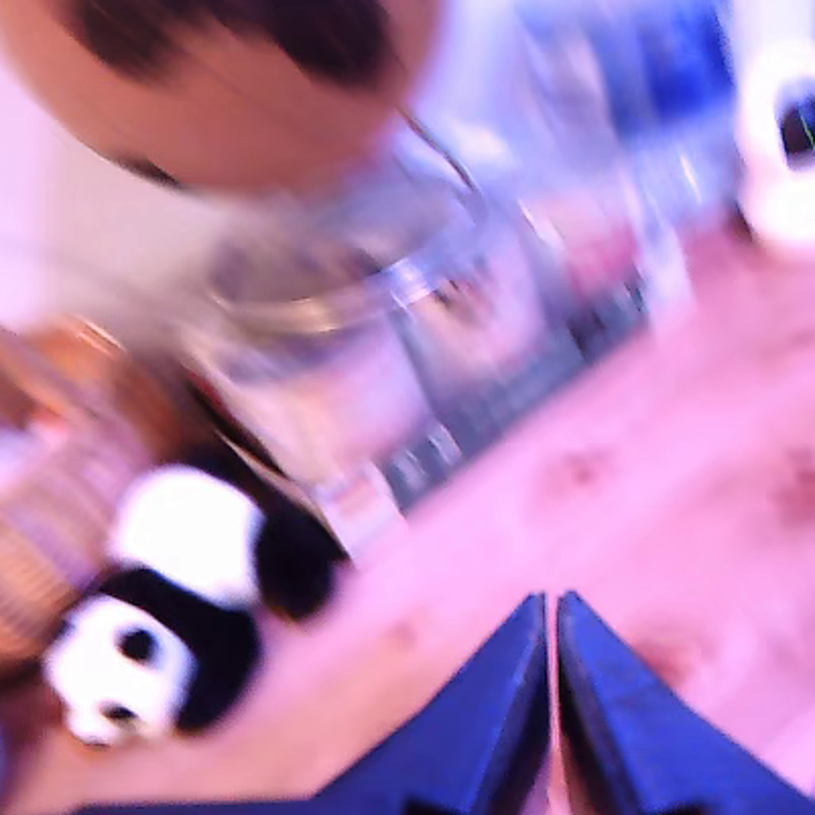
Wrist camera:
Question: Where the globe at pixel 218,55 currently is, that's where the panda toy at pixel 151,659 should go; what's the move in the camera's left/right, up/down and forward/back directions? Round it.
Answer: right: 5 centimeters; up: 28 centimeters; back: 4 centimeters

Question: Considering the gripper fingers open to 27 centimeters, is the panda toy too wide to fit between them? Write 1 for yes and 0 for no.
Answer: 0

